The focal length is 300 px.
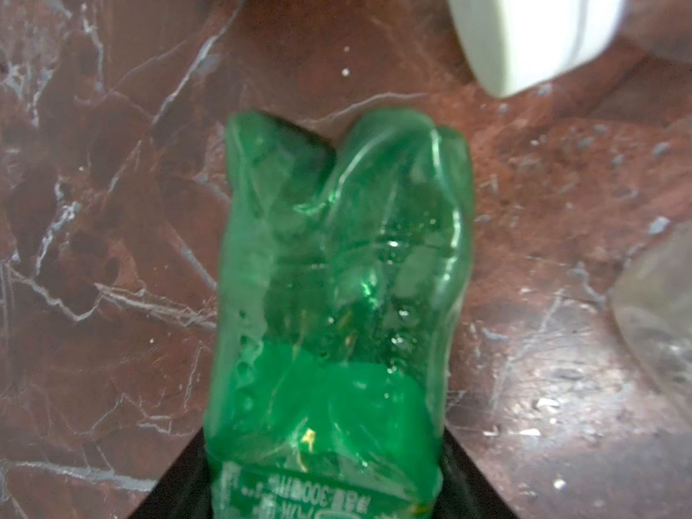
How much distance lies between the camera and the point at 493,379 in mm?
102

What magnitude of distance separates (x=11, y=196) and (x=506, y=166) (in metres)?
0.24

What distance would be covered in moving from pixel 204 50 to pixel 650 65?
0.14 metres

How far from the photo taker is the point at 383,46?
0.10m

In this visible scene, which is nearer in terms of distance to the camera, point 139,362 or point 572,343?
point 572,343

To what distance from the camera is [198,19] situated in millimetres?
110

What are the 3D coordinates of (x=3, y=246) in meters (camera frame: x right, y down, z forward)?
(-0.200, -0.007, 0.163)

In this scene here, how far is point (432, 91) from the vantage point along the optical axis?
9.4 cm

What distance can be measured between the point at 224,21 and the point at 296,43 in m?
0.03

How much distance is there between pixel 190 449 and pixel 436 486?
0.184ft

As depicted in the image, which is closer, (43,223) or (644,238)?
(644,238)

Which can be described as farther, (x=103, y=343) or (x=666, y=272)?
(x=103, y=343)

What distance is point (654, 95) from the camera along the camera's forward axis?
81 mm

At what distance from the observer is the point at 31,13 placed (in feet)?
0.43

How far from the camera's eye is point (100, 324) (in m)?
0.15

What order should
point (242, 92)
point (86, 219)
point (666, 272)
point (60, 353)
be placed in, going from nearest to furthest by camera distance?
point (666, 272) < point (242, 92) < point (86, 219) < point (60, 353)

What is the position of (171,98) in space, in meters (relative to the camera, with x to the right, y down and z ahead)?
(-0.071, -0.061, 0.118)

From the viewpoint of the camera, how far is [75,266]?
0.15 m

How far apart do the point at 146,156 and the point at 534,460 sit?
7.08 inches

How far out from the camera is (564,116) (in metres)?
0.09

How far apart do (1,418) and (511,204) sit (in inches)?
12.70

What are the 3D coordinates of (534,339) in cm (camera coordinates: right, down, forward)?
(5.6, 2.3, 9.7)

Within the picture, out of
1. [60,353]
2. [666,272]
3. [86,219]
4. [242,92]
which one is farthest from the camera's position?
[60,353]
